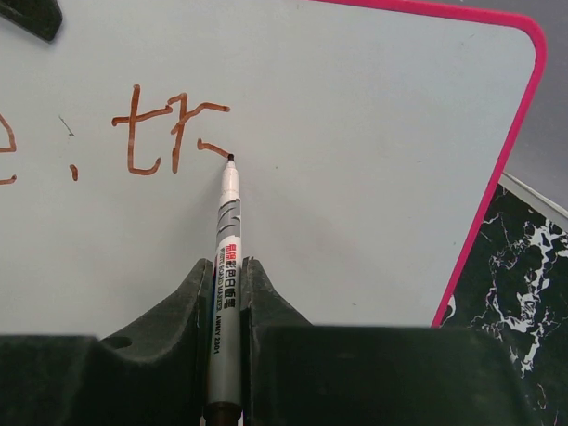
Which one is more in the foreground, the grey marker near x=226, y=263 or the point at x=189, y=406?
The point at x=189, y=406.
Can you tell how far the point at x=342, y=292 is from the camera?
25.7cm.
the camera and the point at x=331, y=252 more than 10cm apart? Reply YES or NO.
YES.
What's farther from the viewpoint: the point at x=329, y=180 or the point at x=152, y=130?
The point at x=329, y=180.
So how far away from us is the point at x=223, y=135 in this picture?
19.8cm.
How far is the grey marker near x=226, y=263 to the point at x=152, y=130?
8.6cm.
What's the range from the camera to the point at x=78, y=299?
22.0cm.
